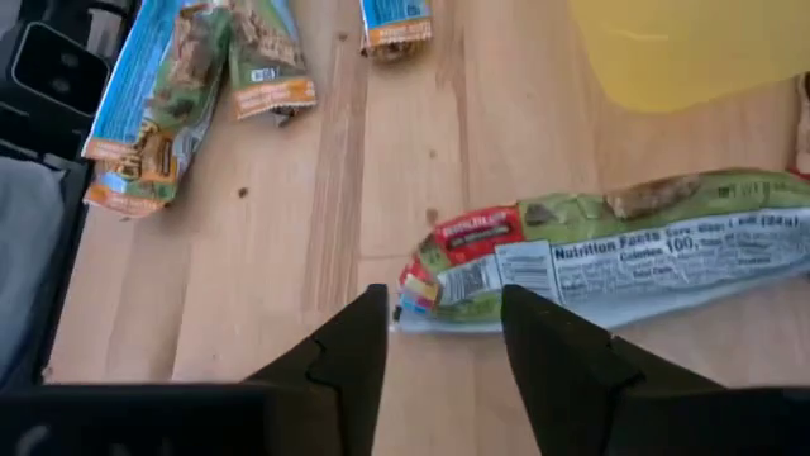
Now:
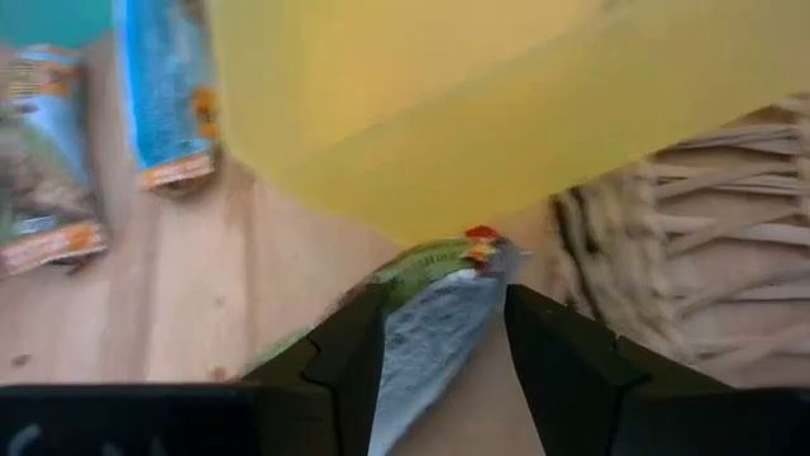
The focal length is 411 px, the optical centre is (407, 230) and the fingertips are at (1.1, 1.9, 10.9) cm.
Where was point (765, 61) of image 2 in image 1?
out of view
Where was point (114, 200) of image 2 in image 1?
[317, 65]
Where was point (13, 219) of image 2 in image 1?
[241, 68]
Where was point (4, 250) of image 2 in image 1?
[238, 94]
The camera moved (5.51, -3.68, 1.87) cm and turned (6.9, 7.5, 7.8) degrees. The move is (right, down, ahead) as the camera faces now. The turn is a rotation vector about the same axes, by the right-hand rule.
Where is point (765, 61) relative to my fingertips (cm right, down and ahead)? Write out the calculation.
Same point in image 1: out of view, so can't triangulate
Depth by eye ≈ 9.5 cm
Right of the camera = (x - centre x) × depth / focal length = (765 - 407) × 9.5 / 411 = 8.3 cm
Down from the camera = (y - centre y) × depth / focal length = (61 - 230) × 9.5 / 411 = -3.9 cm
From the fingertips = (right, down, depth) - fingertips = (8.3, -3.9, 9.5) - (1.1, 1.9, 10.9) = (7.2, -5.8, -1.4) cm
Is that point where the fingertips would close? no
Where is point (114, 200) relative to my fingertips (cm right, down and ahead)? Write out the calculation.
Same point in image 1: (317, 65)
Lens distortion: small
Without the rotation = (317, 65) rotated by (-6.9, -7.5, -7.8) degrees = (245, 132)
Shift in x = 245 - 114 = 131 px
Pixels from centre = 245 - 407 = -162 px
Depth = (focal length × move right - pixels from centre × move ahead) / shift = (411 × 5.51 - (-162) × 1.87) / 131 = (2264.61 - (-302.94)) / 131 = 2567.55 / 131 = 19.6 cm
Right of the camera = (x - centre x) × depth / focal length = (114 - 407) × 19.6 / 411 = -14.0 cm
Down from the camera = (y - centre y) × depth / focal length = (200 - 230) × 19.6 / 411 = -1.4 cm
From the fingertips = (right, down, depth) - fingertips = (-14.0, -1.4, 19.6) - (1.1, 1.9, 10.9) = (-15.1, -3.3, 8.7) cm
Is that point where the fingertips would close? no
